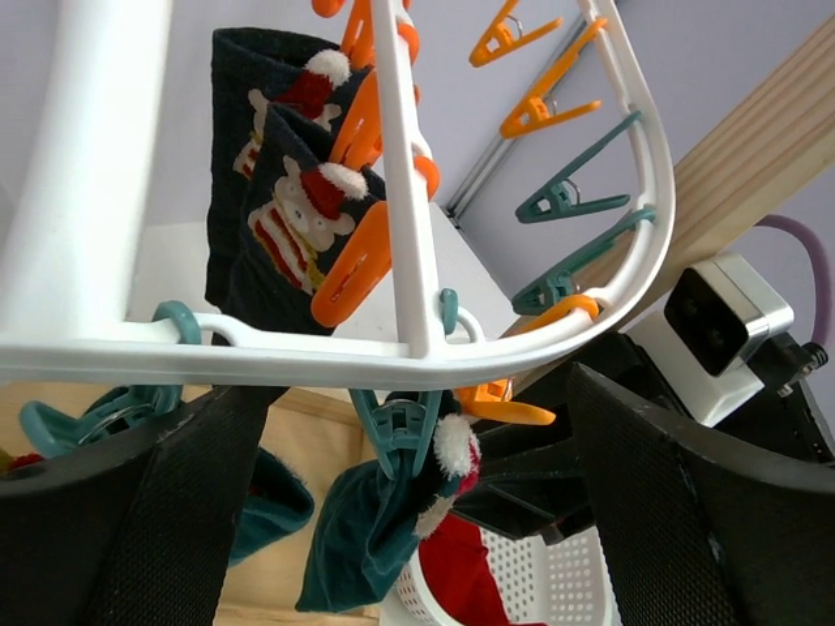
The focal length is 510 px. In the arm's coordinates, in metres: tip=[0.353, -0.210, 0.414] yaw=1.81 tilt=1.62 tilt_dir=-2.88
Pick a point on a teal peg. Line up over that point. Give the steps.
Teal peg: at (401, 427)
Where the gripper would land: (415, 377)
Offset right in the picture ≈ 0.004 m
Offset up in the picture ≈ -0.006 m
Picture right, in the arm's axes = (cos(yaw), sin(yaw)) = (cos(1.81), sin(1.81)) = (-0.237, 0.972)
Picture up, in the arm's axes = (-sin(yaw), cos(yaw)) = (-0.972, -0.237)
Move = offset right * picture right + offset up * picture up = 0.004 * (-0.237, 0.972) + (-0.006) * (-0.972, -0.237) = (0.005, 0.005) m
Target = tip + move = (0.353, -0.210) + (0.005, 0.005) = (0.358, -0.205) m
Distance to move = sqrt(0.005^2 + 0.005^2) = 0.007 m
Already lined up (within 0.02 m)? 0.007 < 0.02, so yes
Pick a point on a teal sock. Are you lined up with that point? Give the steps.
Teal sock: at (359, 547)
Where the gripper would land: (415, 377)
Offset right in the picture ≈ 0.011 m, after correcting for the viewing angle (in raw pixels, the point is left of the landing spot)
Offset up in the picture ≈ -0.025 m
Picture right, in the arm's axes = (cos(yaw), sin(yaw)) = (cos(1.81), sin(1.81)) = (-0.237, 0.972)
Picture up, in the arm's axes = (-sin(yaw), cos(yaw)) = (-0.972, -0.237)
Move = offset right * picture right + offset up * picture up = 0.011 * (-0.237, 0.972) + (-0.025) * (-0.972, -0.237) = (0.022, 0.017) m
Target = tip + move = (0.353, -0.210) + (0.022, 0.017) = (0.375, -0.193) m
Distance to move = sqrt(0.022^2 + 0.017^2) = 0.028 m
Lined up (within 0.02 m)? 0.028 >= 0.02, so no
